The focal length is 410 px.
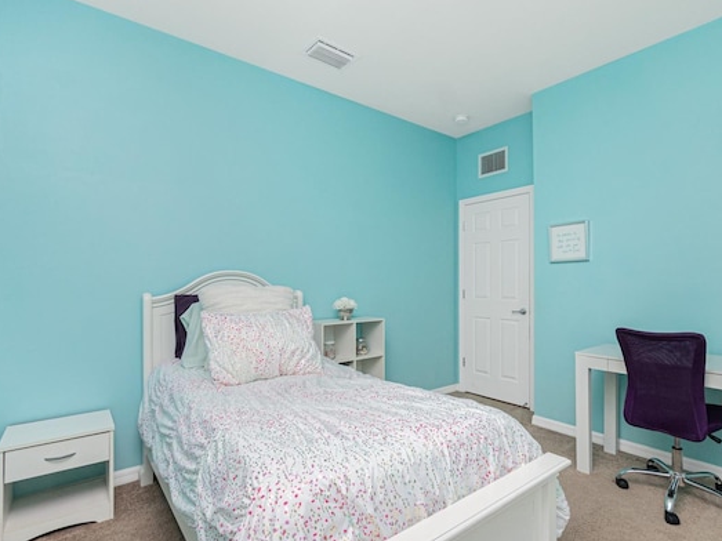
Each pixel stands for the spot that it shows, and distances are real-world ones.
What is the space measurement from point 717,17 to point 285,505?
3.47 metres

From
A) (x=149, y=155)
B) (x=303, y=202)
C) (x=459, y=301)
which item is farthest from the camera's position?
(x=459, y=301)

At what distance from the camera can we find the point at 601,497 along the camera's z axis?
2.21m

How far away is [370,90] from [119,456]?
3166mm

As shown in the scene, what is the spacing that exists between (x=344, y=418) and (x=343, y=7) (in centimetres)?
227

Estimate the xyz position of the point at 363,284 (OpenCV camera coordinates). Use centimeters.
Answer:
(4, 13, 372)

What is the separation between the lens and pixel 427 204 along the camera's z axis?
4242 mm

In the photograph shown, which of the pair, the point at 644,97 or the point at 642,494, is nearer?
the point at 642,494

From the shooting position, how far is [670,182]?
2599 mm

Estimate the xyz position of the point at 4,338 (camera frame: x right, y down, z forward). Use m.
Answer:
(-1.83, 0.35, 2.27)

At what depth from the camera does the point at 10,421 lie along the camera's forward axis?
7.47ft

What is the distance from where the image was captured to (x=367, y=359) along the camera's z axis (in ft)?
11.7

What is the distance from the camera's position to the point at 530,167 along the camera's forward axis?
3.74m

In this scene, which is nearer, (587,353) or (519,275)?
(587,353)

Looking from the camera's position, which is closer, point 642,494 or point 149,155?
point 642,494

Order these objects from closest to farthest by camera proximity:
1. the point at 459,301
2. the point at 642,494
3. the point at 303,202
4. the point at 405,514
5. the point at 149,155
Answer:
the point at 405,514, the point at 642,494, the point at 149,155, the point at 303,202, the point at 459,301

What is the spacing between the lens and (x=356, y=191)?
12.2 feet

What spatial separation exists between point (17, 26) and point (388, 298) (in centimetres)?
305

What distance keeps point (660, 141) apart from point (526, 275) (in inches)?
60.4

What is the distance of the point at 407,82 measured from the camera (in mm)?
3299

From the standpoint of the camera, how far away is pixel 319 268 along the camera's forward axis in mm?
3439

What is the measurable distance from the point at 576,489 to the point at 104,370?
2.85m

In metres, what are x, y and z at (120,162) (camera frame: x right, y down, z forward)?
(-1.43, -0.65, 2.59)
